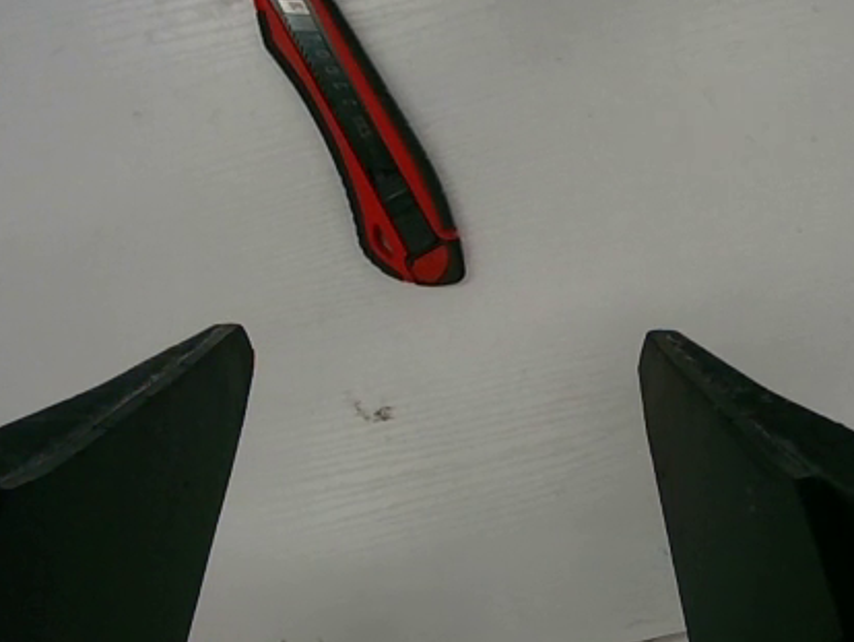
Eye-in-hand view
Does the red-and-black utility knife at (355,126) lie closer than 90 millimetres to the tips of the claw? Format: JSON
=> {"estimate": false}
